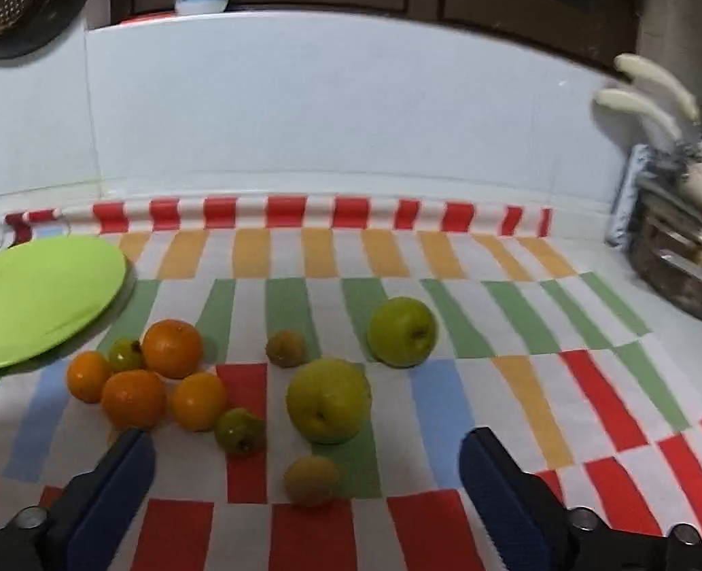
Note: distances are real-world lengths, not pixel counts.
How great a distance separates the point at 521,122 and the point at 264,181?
329 mm

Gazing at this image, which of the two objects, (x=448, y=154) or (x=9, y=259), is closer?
(x=9, y=259)

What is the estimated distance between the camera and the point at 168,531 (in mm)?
171

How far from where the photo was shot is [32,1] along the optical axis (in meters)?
0.259

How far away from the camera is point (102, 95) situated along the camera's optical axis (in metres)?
0.373

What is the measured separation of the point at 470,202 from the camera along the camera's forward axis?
1.651 feet

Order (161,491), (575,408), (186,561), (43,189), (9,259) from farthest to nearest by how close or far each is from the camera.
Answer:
(43,189), (9,259), (575,408), (161,491), (186,561)

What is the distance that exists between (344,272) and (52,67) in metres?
0.408

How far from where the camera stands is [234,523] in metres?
0.183

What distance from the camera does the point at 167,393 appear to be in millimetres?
249

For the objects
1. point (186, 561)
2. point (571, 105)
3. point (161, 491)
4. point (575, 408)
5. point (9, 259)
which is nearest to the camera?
point (186, 561)

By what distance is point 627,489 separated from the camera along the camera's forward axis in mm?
213

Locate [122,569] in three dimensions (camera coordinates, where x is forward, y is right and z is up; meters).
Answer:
(0.147, -0.108, -0.138)

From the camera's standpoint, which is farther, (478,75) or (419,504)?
(478,75)

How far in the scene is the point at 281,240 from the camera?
45.0 centimetres

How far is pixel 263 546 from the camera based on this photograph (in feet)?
0.572

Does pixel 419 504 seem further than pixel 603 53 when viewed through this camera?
No

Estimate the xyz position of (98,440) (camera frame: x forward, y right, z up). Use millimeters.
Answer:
(209, -153, -94)

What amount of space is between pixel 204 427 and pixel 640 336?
0.397 m

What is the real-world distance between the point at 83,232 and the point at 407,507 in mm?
462

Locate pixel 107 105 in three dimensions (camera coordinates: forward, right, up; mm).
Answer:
(382, -266, 208)

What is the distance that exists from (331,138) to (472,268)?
0.693 feet

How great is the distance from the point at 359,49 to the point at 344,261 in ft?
0.765
